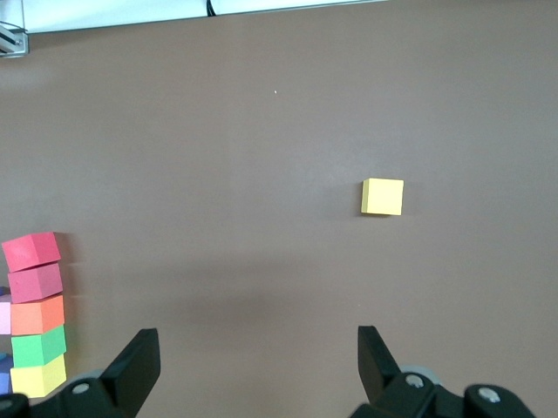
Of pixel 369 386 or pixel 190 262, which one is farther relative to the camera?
pixel 190 262

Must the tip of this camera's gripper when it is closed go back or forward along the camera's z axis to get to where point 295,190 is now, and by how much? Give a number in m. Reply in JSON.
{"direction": "forward", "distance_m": 0.504}

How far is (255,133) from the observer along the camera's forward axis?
0.670 meters

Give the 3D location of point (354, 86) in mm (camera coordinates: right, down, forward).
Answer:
(143, -242, 657)

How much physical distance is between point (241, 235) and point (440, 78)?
19.46 inches

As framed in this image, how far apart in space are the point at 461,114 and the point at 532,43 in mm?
185

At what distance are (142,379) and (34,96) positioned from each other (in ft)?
2.602

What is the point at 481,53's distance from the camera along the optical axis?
2.102 feet

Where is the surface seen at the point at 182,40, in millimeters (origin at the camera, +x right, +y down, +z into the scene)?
(-199, -344, 677)

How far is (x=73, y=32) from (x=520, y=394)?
1149 millimetres

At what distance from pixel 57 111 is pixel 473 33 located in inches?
33.35

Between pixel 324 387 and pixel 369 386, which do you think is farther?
pixel 324 387

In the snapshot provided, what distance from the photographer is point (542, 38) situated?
633mm

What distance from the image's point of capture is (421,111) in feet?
2.133

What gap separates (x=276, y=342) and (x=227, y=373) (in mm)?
119

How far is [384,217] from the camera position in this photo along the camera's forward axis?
2.158ft

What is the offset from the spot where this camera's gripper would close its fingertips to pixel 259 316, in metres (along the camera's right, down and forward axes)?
(-0.033, 0.153, 0.511)

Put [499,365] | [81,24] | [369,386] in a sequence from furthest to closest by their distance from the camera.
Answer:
[81,24] → [499,365] → [369,386]

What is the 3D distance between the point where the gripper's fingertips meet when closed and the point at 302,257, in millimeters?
509

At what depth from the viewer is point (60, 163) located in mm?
696

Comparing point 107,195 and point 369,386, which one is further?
point 107,195

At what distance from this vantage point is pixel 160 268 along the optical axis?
2.250ft

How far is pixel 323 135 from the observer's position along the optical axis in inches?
26.09

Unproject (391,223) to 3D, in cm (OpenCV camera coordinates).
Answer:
(21.4, 2.5, 65.7)

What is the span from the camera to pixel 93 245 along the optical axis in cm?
69.4

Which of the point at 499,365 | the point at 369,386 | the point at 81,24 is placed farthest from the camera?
the point at 81,24

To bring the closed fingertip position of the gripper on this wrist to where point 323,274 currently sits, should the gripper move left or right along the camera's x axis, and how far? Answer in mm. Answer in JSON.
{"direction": "right", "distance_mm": 93}
